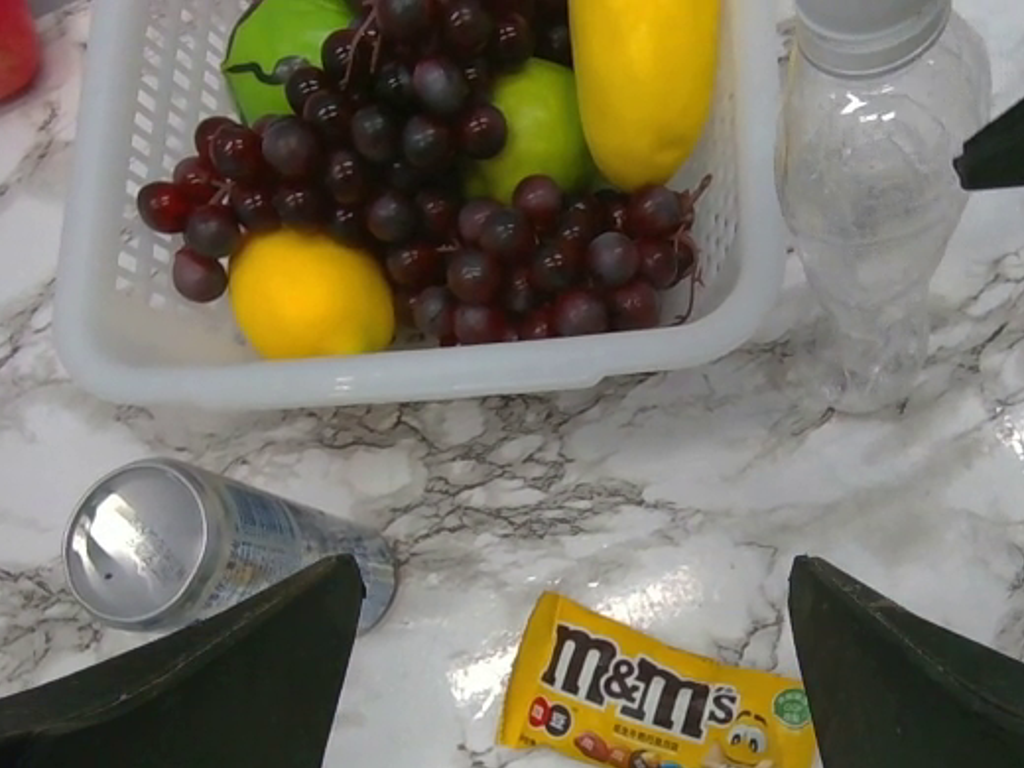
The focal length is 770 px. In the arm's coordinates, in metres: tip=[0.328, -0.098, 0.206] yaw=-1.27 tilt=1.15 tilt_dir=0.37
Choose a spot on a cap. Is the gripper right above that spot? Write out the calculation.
Cap: at (849, 34)
Spot straight below the gripper: (655, 636)
Gap right in the image ~ 0.061 m
Gap up in the image ~ 0.111 m
Image right, in the arm's axes = (cos(yaw), sin(yaw)) = (cos(-1.27), sin(-1.27)) = (0.296, -0.955)
Image up, in the arm's axes = (-sin(yaw), cos(yaw)) = (0.955, 0.296)
Move = gap right * image right + gap up * image up = 0.061 * (0.296, -0.955) + 0.111 * (0.955, 0.296) = (0.124, -0.025) m
Target = tip + move = (0.328, -0.098) + (0.124, -0.025) = (0.452, -0.123) m
Distance to move = sqrt(0.124**2 + (-0.025)**2) = 0.126 m
Lined up (within 0.02 m)? 0.126 >= 0.02, so no
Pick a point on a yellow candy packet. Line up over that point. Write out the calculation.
Yellow candy packet: at (627, 704)
Spot straight below the gripper: (655, 636)
Gap right in the image ~ -0.010 m
Gap up in the image ~ -0.026 m
Image right, in the arm's axes = (cos(yaw), sin(yaw)) = (cos(-1.27), sin(-1.27)) = (0.296, -0.955)
Image up, in the arm's axes = (-sin(yaw), cos(yaw)) = (0.955, 0.296)
Move = gap right * image right + gap up * image up = -0.010 * (0.296, -0.955) + (-0.026) * (0.955, 0.296) = (-0.028, 0.002) m
Target = tip + move = (0.328, -0.098) + (-0.028, 0.002) = (0.300, -0.096) m
Distance to move = sqrt((-0.028)**2 + 0.002**2) = 0.028 m
Lined up before moving (within 0.02 m)? 0.028 >= 0.02, so no
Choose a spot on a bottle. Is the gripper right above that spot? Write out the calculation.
Bottle: at (889, 83)
Spot straight below the gripper: (655, 636)
Gap right in the image ~ 0.070 m
Gap up in the image ~ 0.108 m
Image right, in the arm's axes = (cos(yaw), sin(yaw)) = (cos(-1.27), sin(-1.27)) = (0.296, -0.955)
Image up, in the arm's axes = (-sin(yaw), cos(yaw)) = (0.955, 0.296)
Move = gap right * image right + gap up * image up = 0.070 * (0.296, -0.955) + 0.108 * (0.955, 0.296) = (0.124, -0.035) m
Target = tip + move = (0.328, -0.098) + (0.124, -0.035) = (0.452, -0.133) m
Distance to move = sqrt(0.124**2 + (-0.035)**2) = 0.129 m
Lined up (within 0.02 m)? 0.129 >= 0.02, so no
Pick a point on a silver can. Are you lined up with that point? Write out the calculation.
Silver can: at (172, 542)
Spot straight below the gripper: (655, 636)
Gap right in the image ~ -0.126 m
Gap up in the image ~ 0.019 m
Image right, in the arm's axes = (cos(yaw), sin(yaw)) = (cos(-1.27), sin(-1.27)) = (0.296, -0.955)
Image up, in the arm's axes = (-sin(yaw), cos(yaw)) = (0.955, 0.296)
Move = gap right * image right + gap up * image up = -0.126 * (0.296, -0.955) + 0.019 * (0.955, 0.296) = (-0.019, 0.126) m
Target = tip + move = (0.328, -0.098) + (-0.019, 0.126) = (0.309, 0.028) m
Distance to move = sqrt((-0.019)**2 + 0.126**2) = 0.127 m
Lined up (within 0.02 m)? 0.127 >= 0.02, so no
